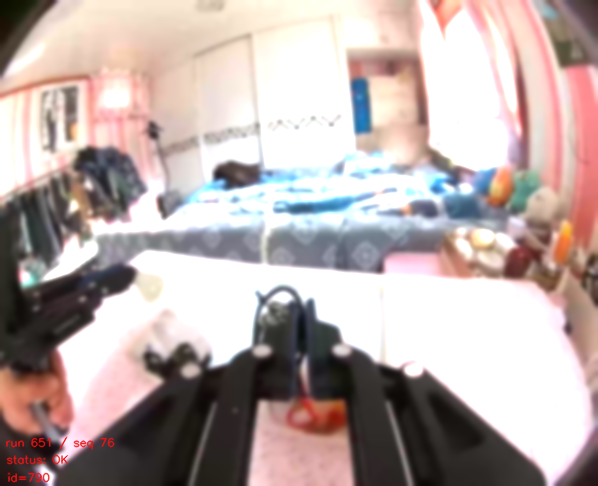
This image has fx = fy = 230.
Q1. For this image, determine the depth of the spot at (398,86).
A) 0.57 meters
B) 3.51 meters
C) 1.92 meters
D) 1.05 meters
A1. C)

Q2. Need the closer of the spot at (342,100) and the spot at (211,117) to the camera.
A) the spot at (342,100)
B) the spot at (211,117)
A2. A)

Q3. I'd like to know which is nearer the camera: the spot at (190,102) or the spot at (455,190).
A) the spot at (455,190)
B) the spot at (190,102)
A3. A)

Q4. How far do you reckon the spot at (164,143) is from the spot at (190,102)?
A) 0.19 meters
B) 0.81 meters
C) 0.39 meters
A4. B)

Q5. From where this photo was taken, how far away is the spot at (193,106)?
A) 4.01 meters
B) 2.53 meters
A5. B)

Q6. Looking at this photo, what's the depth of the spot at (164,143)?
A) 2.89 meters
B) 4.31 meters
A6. A)

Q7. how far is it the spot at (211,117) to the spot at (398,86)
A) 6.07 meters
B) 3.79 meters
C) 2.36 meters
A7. C)

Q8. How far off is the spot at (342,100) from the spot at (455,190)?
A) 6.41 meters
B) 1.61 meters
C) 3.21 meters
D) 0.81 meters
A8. B)

